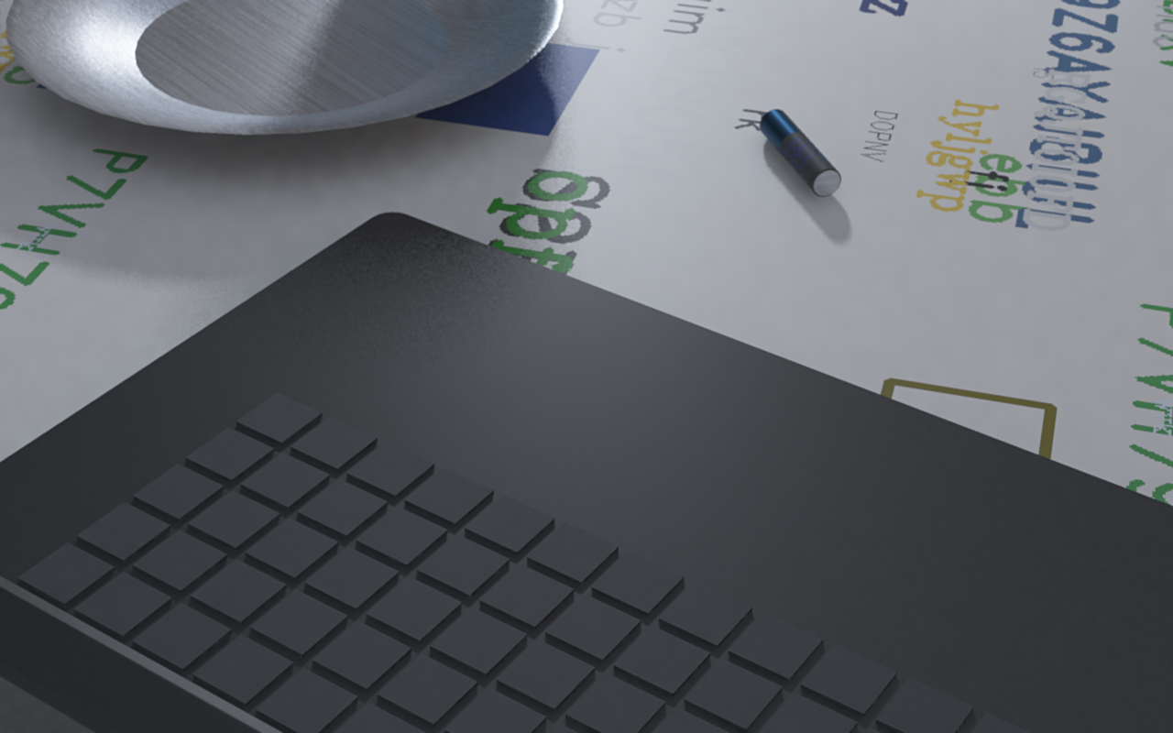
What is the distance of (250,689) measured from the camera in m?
0.440

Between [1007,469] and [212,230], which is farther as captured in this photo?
[212,230]

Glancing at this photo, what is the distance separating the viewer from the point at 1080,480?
19.90 inches

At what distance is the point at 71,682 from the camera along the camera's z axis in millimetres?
178

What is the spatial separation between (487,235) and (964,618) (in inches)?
8.87

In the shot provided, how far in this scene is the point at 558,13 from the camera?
711 mm

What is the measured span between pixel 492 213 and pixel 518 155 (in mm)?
39

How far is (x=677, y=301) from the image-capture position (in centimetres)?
59.4

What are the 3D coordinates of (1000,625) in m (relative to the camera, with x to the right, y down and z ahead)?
(0.097, 0.061, 0.461)

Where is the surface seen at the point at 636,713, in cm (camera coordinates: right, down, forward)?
(1.1, 7.7, 43.5)

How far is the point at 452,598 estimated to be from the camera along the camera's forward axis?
465mm

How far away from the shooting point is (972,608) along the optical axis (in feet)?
1.526

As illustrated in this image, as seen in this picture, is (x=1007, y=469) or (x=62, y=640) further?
(x=1007, y=469)

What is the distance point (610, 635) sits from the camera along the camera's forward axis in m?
0.455

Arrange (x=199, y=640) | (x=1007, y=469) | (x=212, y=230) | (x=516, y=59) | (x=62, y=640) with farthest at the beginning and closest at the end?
(x=516, y=59) → (x=212, y=230) → (x=1007, y=469) → (x=199, y=640) → (x=62, y=640)

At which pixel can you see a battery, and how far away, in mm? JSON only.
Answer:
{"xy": [800, 153], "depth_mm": 650}

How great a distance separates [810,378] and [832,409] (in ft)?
0.048

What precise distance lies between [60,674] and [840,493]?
0.340 metres
